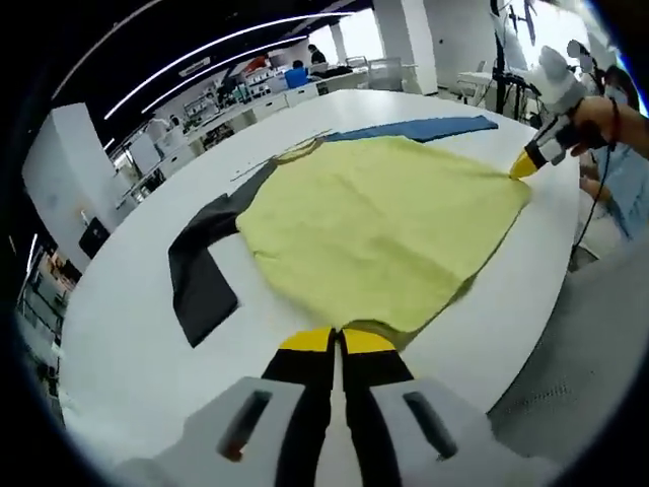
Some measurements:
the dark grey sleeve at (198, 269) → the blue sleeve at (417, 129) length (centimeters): 49.6
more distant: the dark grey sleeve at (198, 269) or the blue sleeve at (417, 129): blue sleeve
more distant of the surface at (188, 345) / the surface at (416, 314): surface at (188, 345)
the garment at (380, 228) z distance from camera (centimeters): 23.2
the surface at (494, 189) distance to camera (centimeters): 23.0
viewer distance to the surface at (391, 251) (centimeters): 20.8
